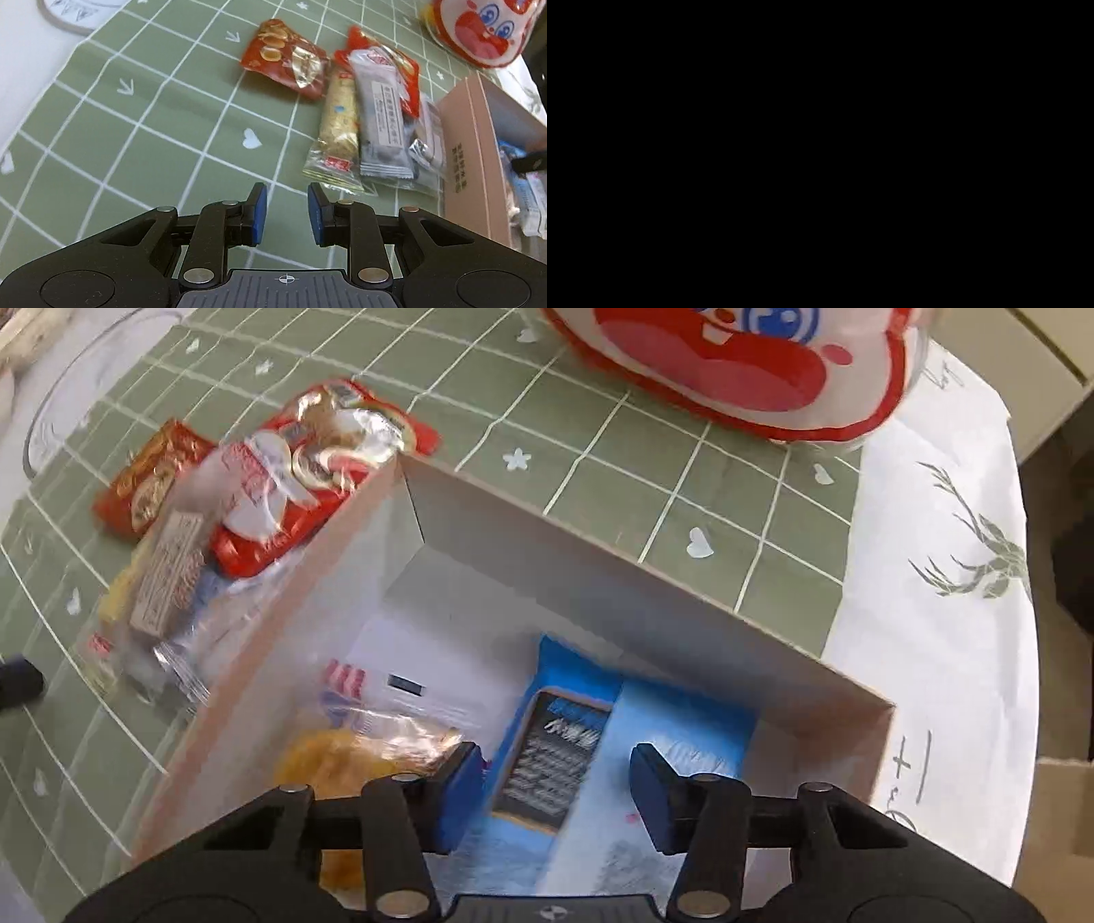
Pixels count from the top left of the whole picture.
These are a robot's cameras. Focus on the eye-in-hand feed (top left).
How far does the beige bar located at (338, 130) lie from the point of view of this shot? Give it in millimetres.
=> 210 millimetres
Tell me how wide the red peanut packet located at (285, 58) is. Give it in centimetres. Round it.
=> 7 centimetres
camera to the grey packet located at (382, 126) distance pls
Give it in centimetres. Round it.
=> 22 centimetres
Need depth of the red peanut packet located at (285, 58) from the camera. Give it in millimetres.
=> 243 millimetres
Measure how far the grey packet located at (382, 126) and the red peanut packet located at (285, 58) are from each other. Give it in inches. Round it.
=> 4 inches
